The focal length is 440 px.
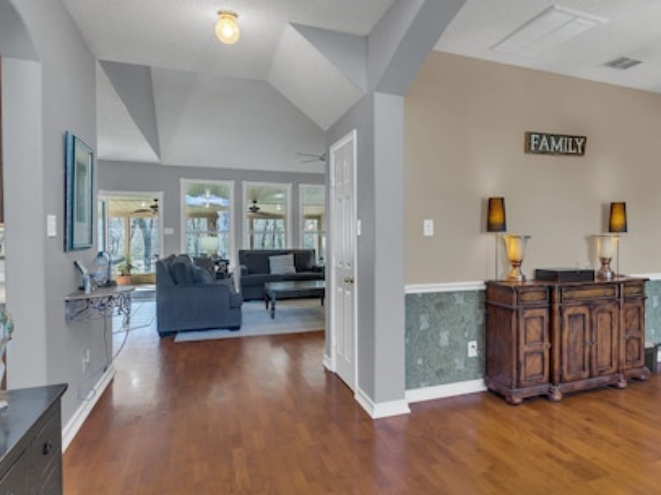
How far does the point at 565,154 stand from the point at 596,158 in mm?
389

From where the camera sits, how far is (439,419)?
3.02 meters

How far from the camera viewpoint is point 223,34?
294cm

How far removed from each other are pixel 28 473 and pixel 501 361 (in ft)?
9.54

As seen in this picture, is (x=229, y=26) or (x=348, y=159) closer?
(x=229, y=26)

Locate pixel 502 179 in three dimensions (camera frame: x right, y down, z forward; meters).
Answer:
(1.44, -0.57, 3.50)

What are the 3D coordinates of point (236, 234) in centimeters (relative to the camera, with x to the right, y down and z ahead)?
(-188, -29, 981)

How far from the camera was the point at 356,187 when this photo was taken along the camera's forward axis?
3412mm

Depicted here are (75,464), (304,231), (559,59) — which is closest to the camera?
(75,464)

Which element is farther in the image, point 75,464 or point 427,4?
point 75,464

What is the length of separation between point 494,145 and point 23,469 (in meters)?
3.35

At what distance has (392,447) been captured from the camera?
2.68 m

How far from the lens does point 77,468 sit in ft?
8.91

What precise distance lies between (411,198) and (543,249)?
4.37ft

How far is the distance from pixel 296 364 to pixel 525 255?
240cm

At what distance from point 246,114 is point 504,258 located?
599cm

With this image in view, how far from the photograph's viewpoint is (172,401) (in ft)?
12.0

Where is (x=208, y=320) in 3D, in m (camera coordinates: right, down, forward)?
(-1.47, 0.91, 5.99)

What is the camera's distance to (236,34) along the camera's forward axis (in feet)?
9.63

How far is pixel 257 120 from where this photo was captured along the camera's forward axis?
8377mm

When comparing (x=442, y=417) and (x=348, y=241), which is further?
(x=348, y=241)

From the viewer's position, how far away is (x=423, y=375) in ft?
11.1

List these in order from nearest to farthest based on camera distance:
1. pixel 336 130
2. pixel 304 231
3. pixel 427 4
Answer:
pixel 427 4, pixel 336 130, pixel 304 231
